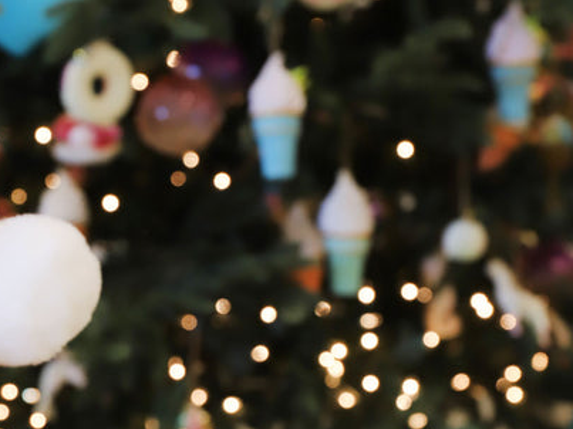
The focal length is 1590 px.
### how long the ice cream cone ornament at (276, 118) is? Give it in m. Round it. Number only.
0.14

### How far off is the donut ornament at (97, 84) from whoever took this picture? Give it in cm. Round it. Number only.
163

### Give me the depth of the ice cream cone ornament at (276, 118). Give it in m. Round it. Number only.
1.62

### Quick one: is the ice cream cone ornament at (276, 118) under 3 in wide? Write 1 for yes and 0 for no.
1

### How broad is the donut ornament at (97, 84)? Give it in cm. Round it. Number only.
8

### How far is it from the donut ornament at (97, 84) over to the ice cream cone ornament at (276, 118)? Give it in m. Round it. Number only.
0.19

